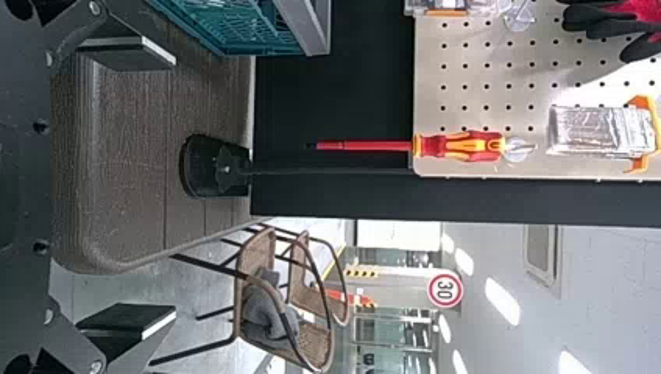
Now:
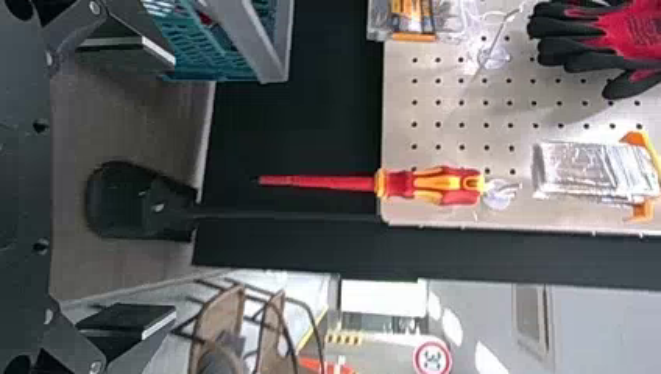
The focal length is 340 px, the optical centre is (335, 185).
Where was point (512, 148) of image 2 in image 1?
[531, 107]
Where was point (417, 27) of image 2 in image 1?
[450, 3]
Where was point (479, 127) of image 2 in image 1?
[502, 87]
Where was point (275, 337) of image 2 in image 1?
[302, 271]
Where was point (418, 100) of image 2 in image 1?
[447, 64]
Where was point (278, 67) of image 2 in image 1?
[322, 42]
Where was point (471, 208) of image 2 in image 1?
[493, 163]
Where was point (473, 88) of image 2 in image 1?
[498, 50]
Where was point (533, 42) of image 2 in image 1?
[560, 6]
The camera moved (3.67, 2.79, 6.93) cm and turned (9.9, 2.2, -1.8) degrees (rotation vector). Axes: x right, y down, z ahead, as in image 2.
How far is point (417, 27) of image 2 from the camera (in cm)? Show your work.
Same point in image 1: (450, 3)
Lens distortion: small
Without the rotation = (450, 3) rotated by (-9.9, -2.2, 1.8) degrees = (432, 78)
Disparity in y = 78 - 27 = 51 px
Pixels from centre = 78 - 185 = -107 px
Depth = (focal length · move down - pixels from centre · move ahead) / disparity = (340 · 2.79 - (-107) · 6.93) / 51 = (948.6 - (-741.51)) / 51 = 1690.11 / 51 = 33.1 cm
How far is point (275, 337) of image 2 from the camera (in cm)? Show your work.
Same point in image 1: (302, 271)
Lens distortion: small
Without the rotation = (302, 271) rotated by (-9.9, -2.2, 1.8) degrees = (282, 336)
Disparity in x = 282 - 275 = 7 px, too small to triangulate
Estimated depth ≈ 202.4 cm
